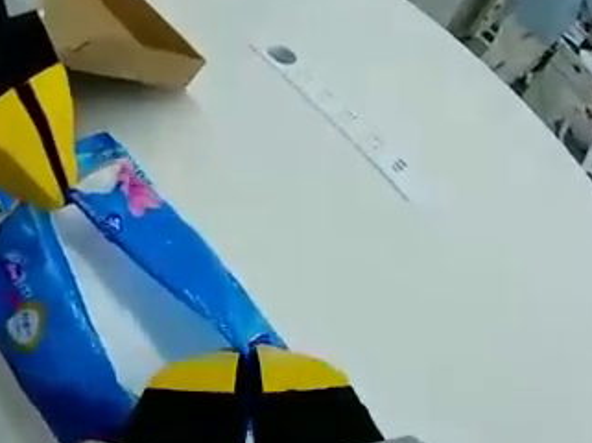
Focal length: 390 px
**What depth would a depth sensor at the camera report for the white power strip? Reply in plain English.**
The camera sees the white power strip at a depth of 44.1 cm.

